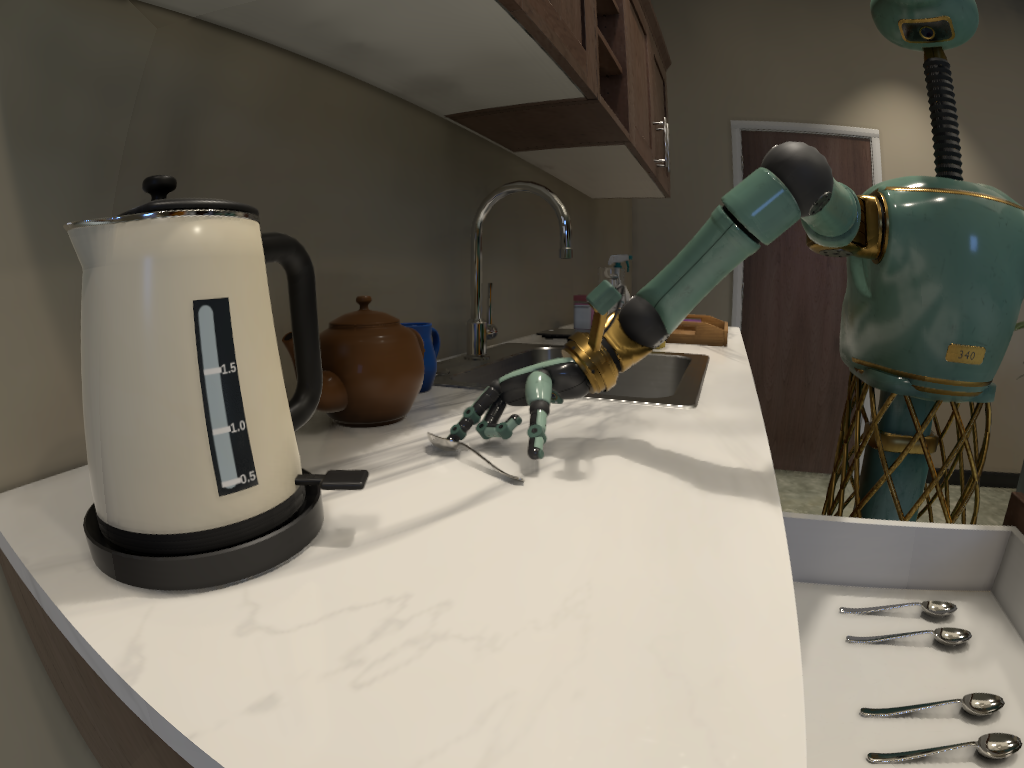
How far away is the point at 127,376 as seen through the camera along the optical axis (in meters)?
0.23

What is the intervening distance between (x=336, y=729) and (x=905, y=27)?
909 millimetres

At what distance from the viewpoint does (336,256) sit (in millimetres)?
769

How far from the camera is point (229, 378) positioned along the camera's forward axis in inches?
10.54

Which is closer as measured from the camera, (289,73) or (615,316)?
(615,316)

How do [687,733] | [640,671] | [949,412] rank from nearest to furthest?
[687,733] < [640,671] < [949,412]

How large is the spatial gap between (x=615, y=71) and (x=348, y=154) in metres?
0.73

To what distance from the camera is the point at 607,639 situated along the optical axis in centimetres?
22.9

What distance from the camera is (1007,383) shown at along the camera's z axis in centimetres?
215.1

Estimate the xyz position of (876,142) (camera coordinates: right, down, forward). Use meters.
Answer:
(2.061, -1.366, 2.254)

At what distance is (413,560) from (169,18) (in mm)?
644

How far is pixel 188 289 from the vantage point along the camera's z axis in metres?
0.25

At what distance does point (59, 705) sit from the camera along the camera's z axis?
0.34m

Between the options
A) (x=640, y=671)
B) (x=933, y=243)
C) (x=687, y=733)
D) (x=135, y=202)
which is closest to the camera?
(x=687, y=733)

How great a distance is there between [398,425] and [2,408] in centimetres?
43.9

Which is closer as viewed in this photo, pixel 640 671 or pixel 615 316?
pixel 640 671

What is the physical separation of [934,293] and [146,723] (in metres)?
0.81

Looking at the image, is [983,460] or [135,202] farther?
[983,460]

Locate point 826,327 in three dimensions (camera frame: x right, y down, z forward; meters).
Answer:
(1.783, -0.320, 2.605)

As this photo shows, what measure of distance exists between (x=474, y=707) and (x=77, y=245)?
31.5 centimetres

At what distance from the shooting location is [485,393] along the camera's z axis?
51.8cm

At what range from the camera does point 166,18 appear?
41.3 cm

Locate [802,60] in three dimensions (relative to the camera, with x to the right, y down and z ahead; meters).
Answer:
(1.690, -1.882, 2.328)
